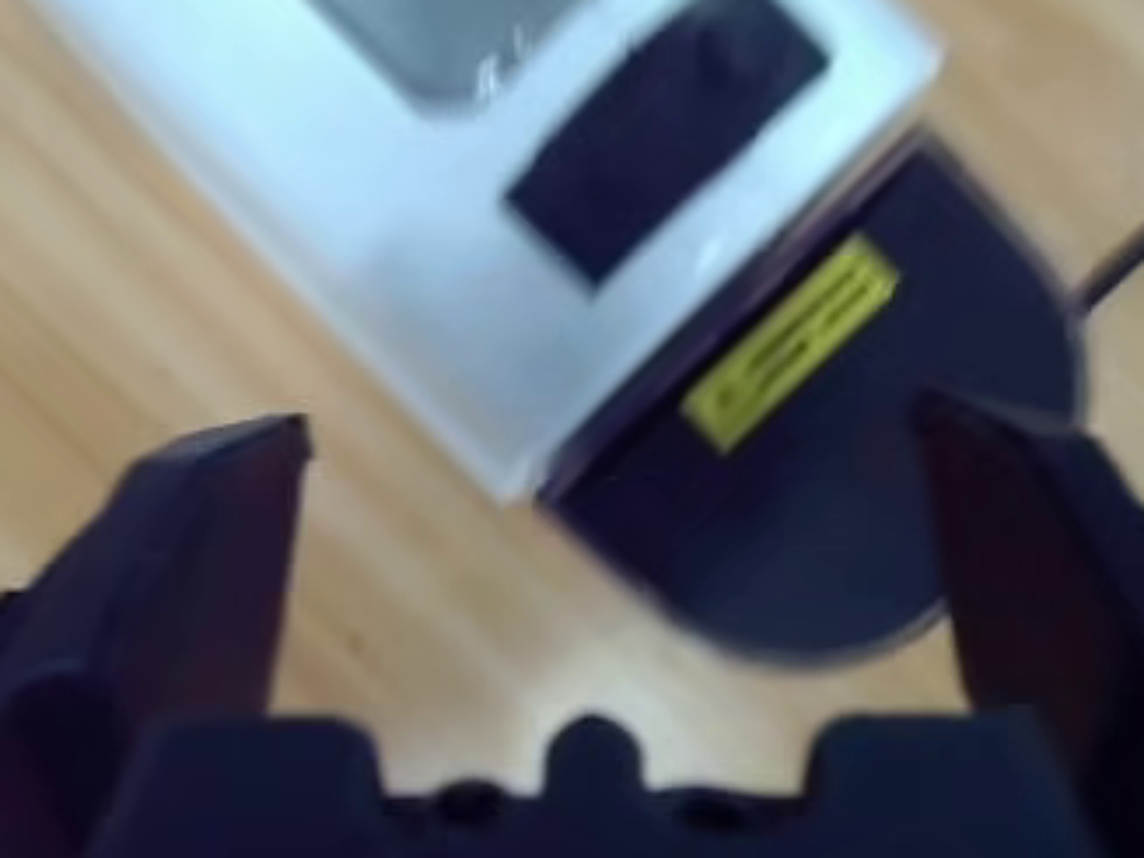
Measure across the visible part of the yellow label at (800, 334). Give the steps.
Real size ≈ 4.9 cm
Edge pixels: (699, 433), (884, 253)
Apparent size = √((884 - 699)² + (433 - 253)²) = 258 px
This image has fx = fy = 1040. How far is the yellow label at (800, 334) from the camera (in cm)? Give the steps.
Distance from the camera = focal length × real size / apparent size = 1040 × 4.9 / 258 = 19.8 cm
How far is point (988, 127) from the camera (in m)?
0.369
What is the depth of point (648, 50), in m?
0.140
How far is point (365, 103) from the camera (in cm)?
14.6
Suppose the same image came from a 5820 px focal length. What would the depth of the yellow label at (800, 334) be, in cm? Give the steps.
Distance from the camera = focal length × real size / apparent size = 5820 × 4.9 / 258 = 110.5 cm
